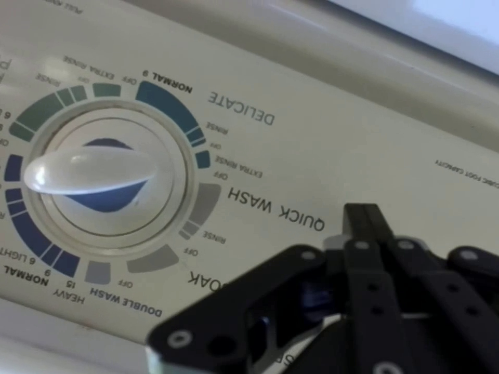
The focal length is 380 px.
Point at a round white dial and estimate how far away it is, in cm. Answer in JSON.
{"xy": [110, 174], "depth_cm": 14.3}
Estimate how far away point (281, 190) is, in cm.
18.0
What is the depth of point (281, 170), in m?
0.181
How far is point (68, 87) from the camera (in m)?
0.172
